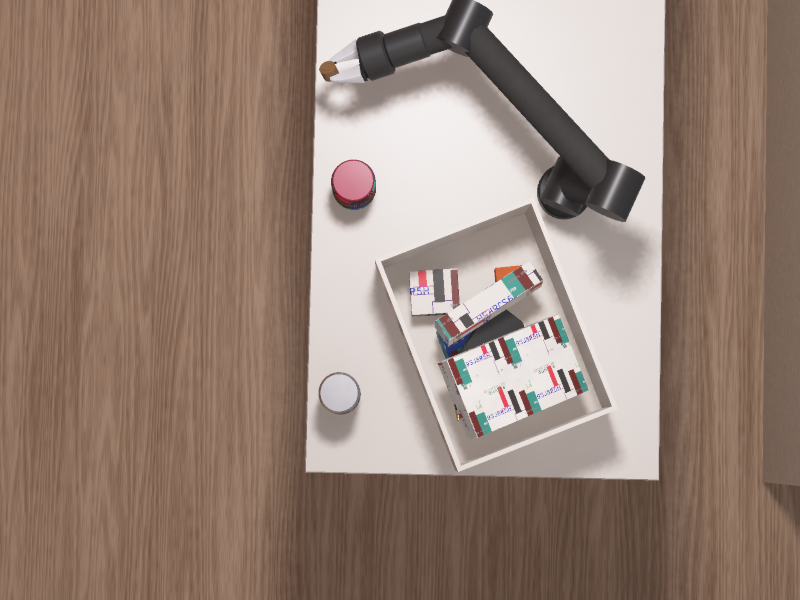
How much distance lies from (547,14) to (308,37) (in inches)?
34.44

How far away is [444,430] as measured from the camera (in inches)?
135.70

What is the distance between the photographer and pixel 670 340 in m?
4.36

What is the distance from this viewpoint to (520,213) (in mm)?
3602

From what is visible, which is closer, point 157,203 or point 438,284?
point 438,284

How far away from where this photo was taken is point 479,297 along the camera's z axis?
3.50 meters

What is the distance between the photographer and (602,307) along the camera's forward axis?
363.4 cm

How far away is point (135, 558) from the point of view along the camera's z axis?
4.32 metres

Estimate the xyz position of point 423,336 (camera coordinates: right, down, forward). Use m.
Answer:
(0.043, 0.067, 3.626)

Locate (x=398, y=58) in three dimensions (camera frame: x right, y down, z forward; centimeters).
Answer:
(-0.3, -42.2, 345.7)

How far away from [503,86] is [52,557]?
1601mm

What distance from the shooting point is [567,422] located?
3.55 metres

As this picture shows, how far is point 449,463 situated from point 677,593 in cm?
94.0

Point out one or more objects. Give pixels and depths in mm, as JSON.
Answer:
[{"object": "can", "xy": [339, 393], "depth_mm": 3510}]

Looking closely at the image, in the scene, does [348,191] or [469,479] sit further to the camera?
[469,479]

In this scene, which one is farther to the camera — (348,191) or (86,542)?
(86,542)

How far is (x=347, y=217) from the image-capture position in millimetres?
3644

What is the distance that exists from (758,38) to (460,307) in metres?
1.29
